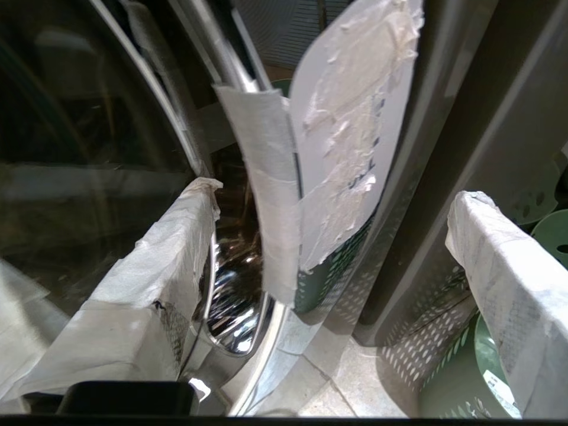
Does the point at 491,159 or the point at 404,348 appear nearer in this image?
the point at 491,159

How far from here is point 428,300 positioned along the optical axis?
459mm

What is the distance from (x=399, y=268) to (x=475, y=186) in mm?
124

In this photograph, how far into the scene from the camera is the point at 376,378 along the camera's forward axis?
58.3cm

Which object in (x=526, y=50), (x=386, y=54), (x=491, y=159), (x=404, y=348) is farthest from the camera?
(x=404, y=348)

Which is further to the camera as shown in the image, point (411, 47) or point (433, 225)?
point (433, 225)

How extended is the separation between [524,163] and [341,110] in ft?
0.735

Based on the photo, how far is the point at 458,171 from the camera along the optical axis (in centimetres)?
24.6

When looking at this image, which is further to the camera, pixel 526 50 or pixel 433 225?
pixel 433 225

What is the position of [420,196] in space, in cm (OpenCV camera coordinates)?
(9.8, -1.2, 27.4)

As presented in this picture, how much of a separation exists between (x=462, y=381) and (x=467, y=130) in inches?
10.12

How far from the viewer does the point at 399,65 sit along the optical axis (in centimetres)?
10.1

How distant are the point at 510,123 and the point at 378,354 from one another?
18.22 inches

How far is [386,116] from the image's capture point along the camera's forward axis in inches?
4.41

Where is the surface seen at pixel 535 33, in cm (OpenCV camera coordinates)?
(11.2, -8.0, 16.8)

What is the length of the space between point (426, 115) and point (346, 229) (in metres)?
0.052

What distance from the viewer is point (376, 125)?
11.0 cm

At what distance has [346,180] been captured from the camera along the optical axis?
0.115 metres

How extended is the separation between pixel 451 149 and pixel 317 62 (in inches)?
7.16

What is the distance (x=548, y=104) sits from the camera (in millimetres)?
208

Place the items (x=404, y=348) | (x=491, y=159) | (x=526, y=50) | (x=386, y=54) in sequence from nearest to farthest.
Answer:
(x=386, y=54)
(x=526, y=50)
(x=491, y=159)
(x=404, y=348)

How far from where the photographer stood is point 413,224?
30.4 cm

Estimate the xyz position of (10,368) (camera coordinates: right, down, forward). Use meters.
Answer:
(-0.073, 0.042, 0.104)
